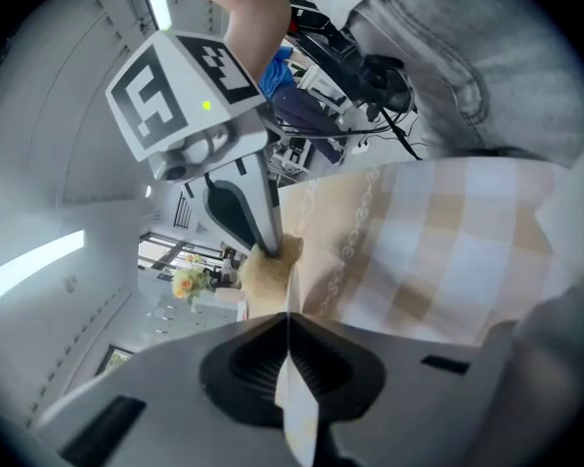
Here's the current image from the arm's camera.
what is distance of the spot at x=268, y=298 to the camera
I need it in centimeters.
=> Roughly 13.2 cm
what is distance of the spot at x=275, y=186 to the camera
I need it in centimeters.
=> Roughly 12.3 cm
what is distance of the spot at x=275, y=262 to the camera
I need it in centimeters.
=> Roughly 14.8 cm
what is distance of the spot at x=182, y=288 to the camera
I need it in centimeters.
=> Roughly 42.2 cm
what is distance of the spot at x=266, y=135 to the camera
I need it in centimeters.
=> Roughly 8.7 cm
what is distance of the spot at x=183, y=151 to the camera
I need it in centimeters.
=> Roughly 8.5 cm
